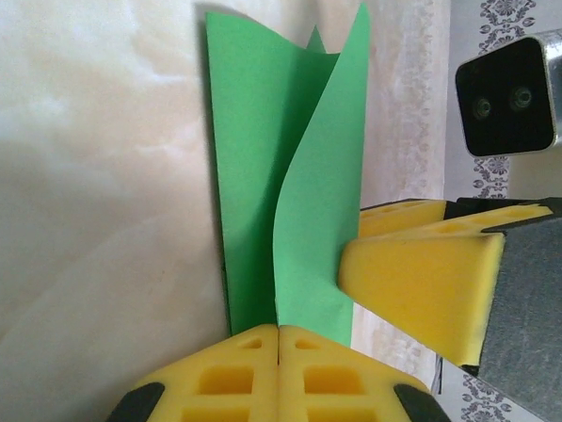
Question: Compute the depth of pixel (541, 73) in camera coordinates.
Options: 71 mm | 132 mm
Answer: 132 mm

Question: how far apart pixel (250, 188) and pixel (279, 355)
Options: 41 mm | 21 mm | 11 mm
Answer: 41 mm

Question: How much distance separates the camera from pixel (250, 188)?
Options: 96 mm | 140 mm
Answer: 96 mm

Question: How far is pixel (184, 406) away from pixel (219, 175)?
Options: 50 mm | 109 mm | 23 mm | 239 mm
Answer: 50 mm

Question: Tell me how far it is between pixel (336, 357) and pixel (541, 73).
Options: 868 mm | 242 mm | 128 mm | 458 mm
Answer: 128 mm

